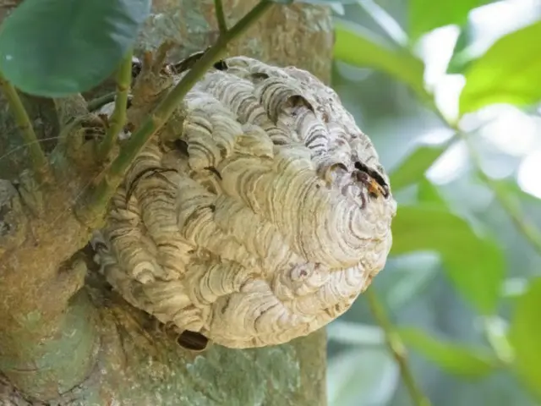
Can you estimate how wide the nest outer envelope near (251, 211) actually is?
a) 15.4 centimeters
b) 45.1 centimeters
c) 26.4 centimeters
d) 9.0 centimeters
a
How long does the wasp near (372, 181) measure from end to end?
a) 2.6 centimeters
b) 1.5 centimeters
a
Camera distance of the wasp near (372, 181)?
a) 63.4 centimeters
b) 135.7 centimeters
c) 29.6 centimeters
d) 290.3 centimeters
a
